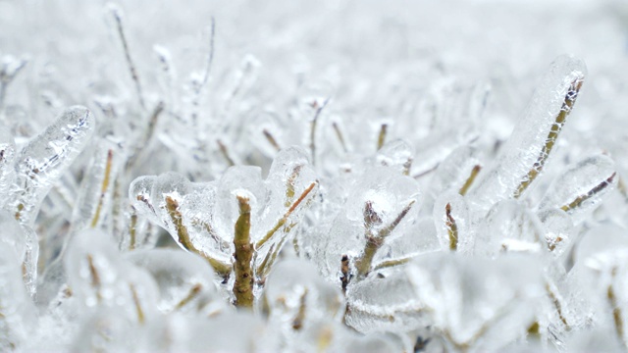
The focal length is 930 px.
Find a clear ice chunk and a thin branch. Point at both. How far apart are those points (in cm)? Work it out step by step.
Clear ice chunk: at (533, 135), depth ~ 25.8 cm
Thin branch: at (550, 136), depth ~ 25.6 cm
Gap in the image plane ~ 0.5 cm
Depth gap = 25.8 - 25.6 = 0.2 cm
Total distance = sqrt(gap in the image plane**2 + depth gap**2) = sqrt(0.5**2 + 0.2**2) = 0.5 cm
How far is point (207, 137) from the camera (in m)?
0.327
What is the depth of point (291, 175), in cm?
24.9
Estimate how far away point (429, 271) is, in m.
0.212
